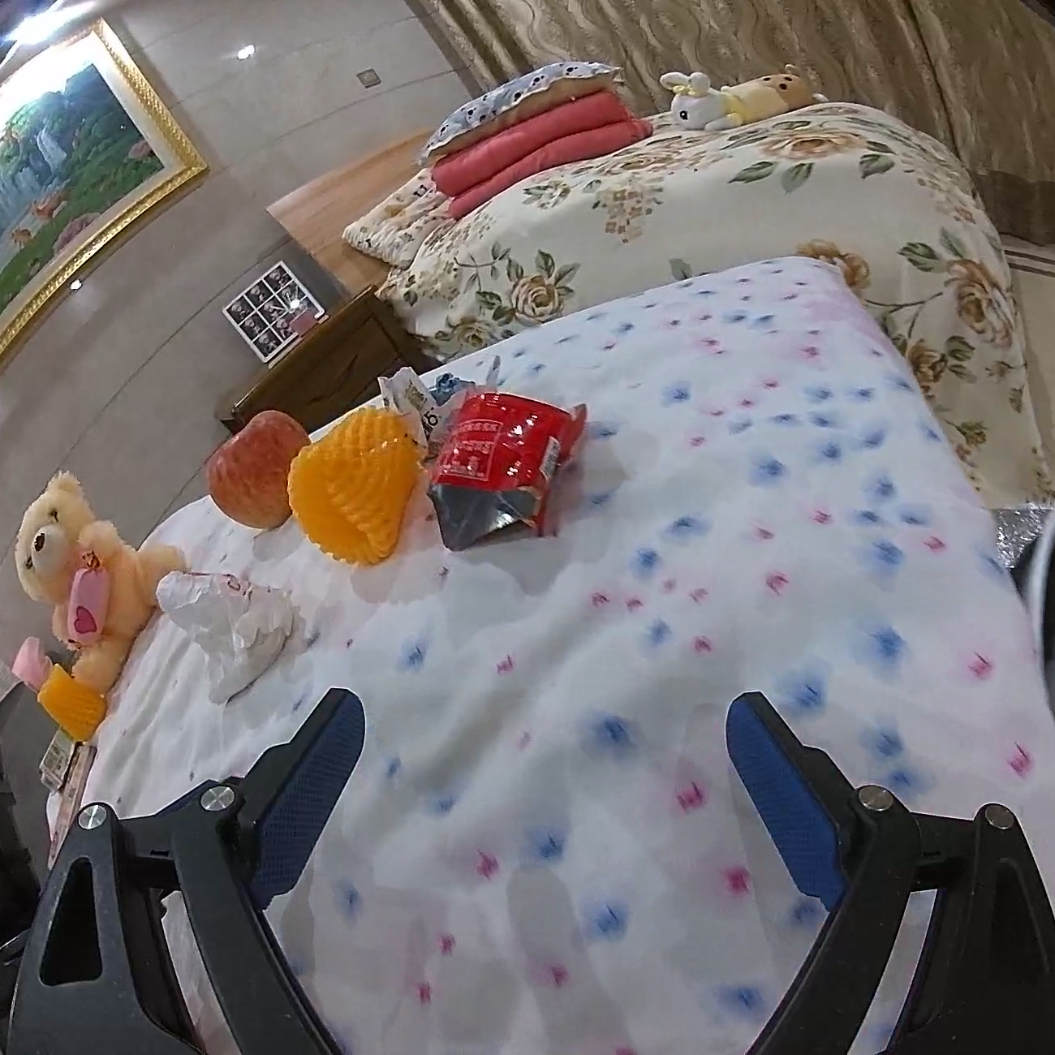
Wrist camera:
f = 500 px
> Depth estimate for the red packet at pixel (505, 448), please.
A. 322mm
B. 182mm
B
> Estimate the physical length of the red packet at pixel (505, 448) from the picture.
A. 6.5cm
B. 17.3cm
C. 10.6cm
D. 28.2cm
A
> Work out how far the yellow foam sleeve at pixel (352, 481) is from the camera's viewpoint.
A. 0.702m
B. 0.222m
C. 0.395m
B
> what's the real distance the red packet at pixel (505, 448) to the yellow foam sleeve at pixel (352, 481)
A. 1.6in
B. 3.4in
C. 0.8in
B
